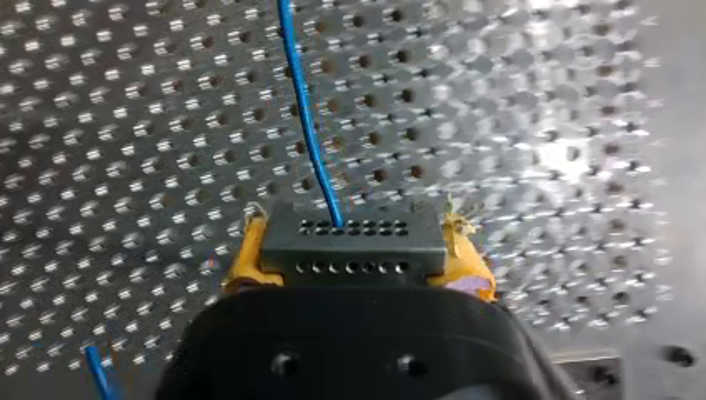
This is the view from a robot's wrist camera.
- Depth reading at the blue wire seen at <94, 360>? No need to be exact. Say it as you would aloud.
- Twenty-nine centimetres.
